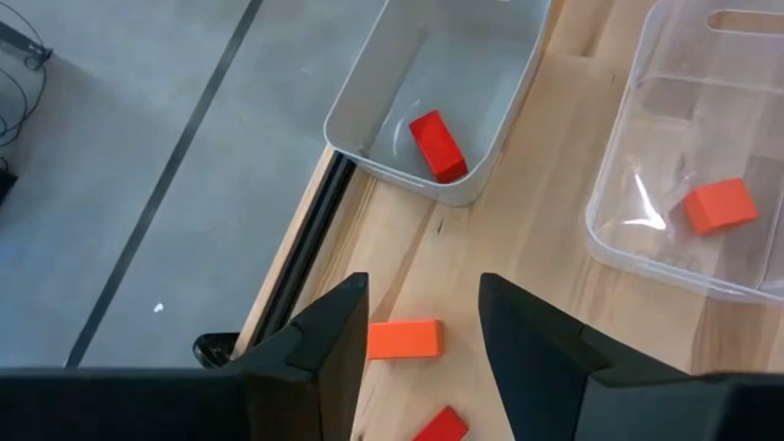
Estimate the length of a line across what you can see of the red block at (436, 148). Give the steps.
Actual size ≈ 3.1 cm
Endpoints: (423, 156), (455, 139)
Size in pixels = √((455 − 423)² + (156 − 139)²) = 36 px
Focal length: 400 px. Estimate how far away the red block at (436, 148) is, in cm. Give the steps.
Distance from the camera = focal length × actual size ÷ size in pixels = 400 × 3.1 ÷ 36 = 34.4 cm
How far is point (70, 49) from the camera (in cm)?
214.2
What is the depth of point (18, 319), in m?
1.75
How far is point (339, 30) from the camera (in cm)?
157.0
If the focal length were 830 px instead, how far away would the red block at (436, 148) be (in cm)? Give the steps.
Distance from the camera = focal length × actual size ÷ size in pixels = 830 × 3.1 ÷ 36 = 71.5 cm
